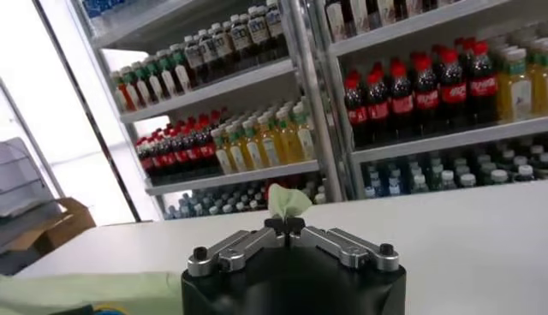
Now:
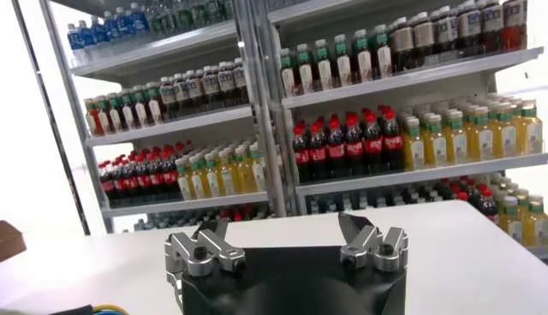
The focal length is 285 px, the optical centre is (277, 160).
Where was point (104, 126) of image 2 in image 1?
[133, 100]
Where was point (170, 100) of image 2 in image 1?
[198, 63]
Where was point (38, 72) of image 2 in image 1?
[60, 48]
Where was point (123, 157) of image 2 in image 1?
[159, 131]
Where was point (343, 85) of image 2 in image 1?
[411, 15]
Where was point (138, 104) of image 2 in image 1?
[164, 72]
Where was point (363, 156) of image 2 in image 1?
[439, 108]
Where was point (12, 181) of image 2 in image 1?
[71, 161]
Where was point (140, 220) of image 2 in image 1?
[185, 195]
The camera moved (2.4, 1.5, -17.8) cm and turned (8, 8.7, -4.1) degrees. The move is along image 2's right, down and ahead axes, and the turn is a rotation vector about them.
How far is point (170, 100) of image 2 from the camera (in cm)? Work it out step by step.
In image 1: (198, 63)
Lens distortion: small
Without the rotation = (198, 63) rotated by (-8, -8.7, 4.1) degrees = (159, 95)
Disparity in x = 159 − 170 = -11 px
Pixels from centre = 159 − 277 = -118 px
Depth = (focal length × move right − pixels from centre × move ahead) ÷ disparity = (285 × 2.4 − (-118) × (-17.8)) ÷ (-11) = (684 − 2100.4) ÷ (-11) = -1416.4 ÷ (-11) = 128.8 cm
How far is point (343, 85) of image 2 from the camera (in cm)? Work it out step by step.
In image 1: (411, 15)
Lens distortion: small
Without the rotation = (411, 15) rotated by (-8, -8.7, 4.1) degrees = (363, 76)
Disparity in x = 363 − 343 = 20 px
Pixels from centre = 363 − 277 = 86 px
Depth = (focal length × move right − pixels from centre × move ahead) ÷ disparity = (285 × 2.4 − 86 × (-17.8)) ÷ 20 = (684 − (-1530.8)) ÷ 20 = 2214.8 ÷ 20 = 110.7 cm
